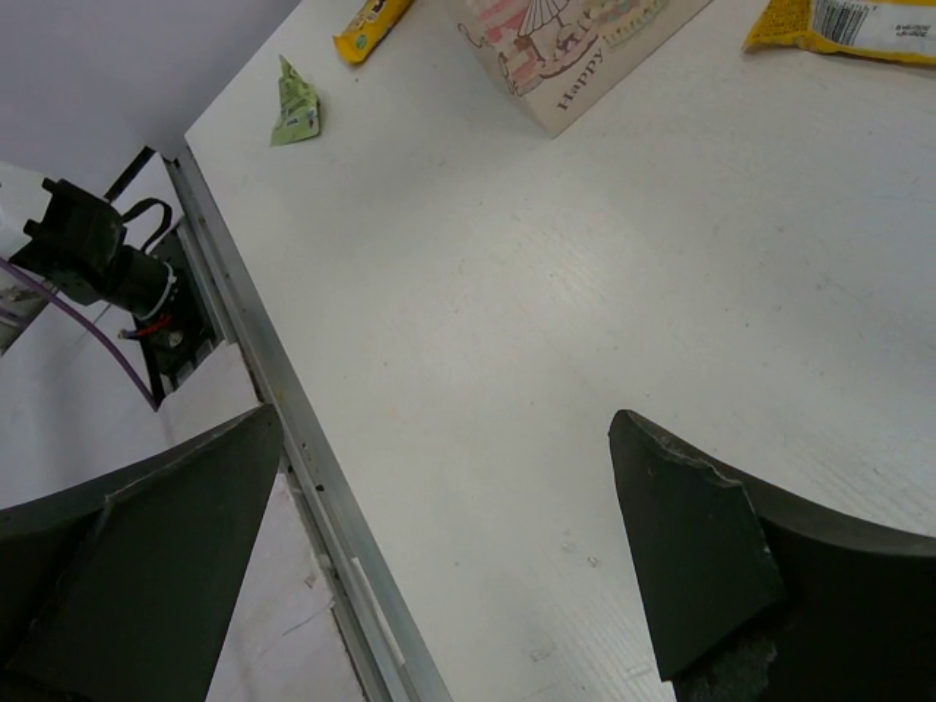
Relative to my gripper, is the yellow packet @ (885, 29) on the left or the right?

right

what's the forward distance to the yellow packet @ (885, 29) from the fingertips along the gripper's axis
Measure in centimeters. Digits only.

24.7

